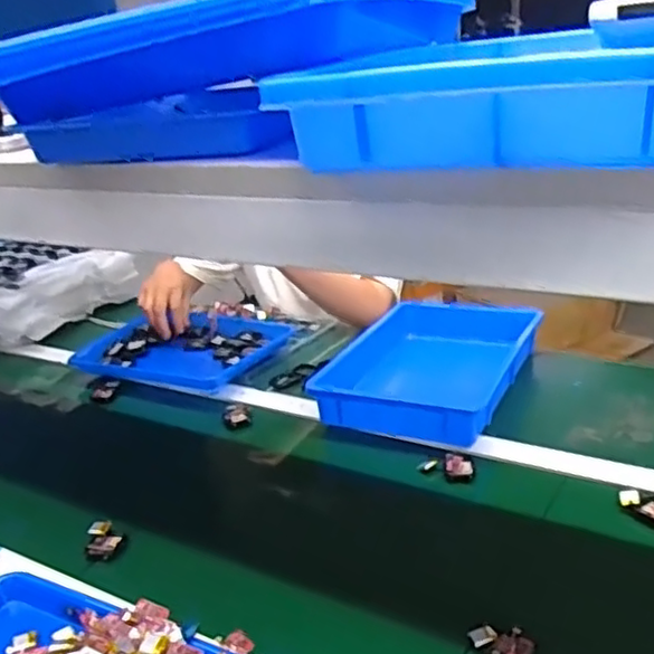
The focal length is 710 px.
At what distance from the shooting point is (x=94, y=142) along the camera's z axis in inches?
19.62

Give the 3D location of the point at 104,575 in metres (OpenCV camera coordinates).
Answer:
(-0.241, 0.271, 0.742)

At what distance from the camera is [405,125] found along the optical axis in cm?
33.3

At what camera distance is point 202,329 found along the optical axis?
4.071 ft

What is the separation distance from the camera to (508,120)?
313mm

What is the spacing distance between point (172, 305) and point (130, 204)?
740mm

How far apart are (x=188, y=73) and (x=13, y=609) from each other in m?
0.517

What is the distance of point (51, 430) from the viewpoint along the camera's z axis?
5.485ft

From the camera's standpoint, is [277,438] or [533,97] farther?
[277,438]

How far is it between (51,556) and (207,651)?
0.718 metres

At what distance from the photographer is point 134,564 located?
761mm

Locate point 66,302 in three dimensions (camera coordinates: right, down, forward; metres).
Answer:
(-0.488, -0.035, 1.372)

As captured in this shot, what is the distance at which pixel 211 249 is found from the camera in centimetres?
46.1

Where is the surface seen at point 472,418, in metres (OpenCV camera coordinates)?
(0.178, 0.116, 0.860)

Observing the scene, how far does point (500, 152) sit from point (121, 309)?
4.221ft

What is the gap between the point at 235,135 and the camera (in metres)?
0.433

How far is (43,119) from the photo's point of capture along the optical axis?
46.6cm

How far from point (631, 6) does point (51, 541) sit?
1.138m
